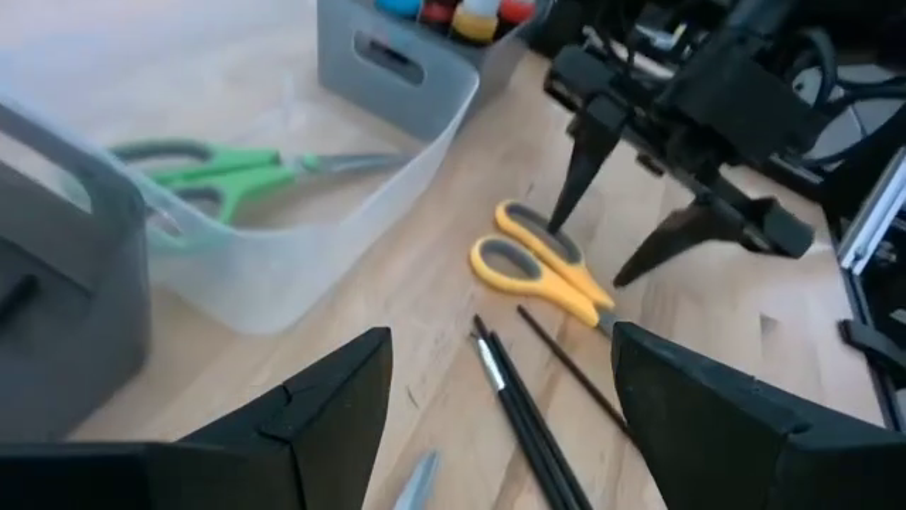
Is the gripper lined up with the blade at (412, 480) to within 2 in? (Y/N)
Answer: N
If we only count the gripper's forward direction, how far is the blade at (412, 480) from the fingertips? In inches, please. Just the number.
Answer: 2.3
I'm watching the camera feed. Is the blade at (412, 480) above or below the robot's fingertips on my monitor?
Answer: below
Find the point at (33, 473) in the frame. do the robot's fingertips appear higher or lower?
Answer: higher
